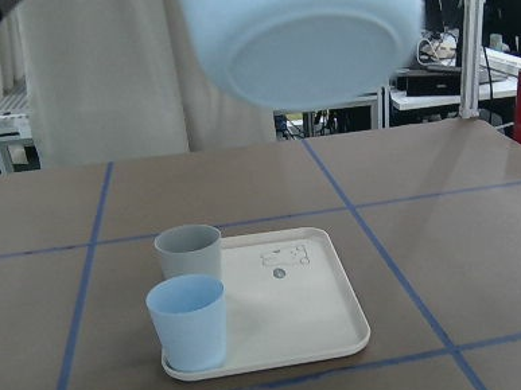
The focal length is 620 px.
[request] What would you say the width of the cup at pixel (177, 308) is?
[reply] The cup at pixel (177, 308) has a width of 2.7 in.
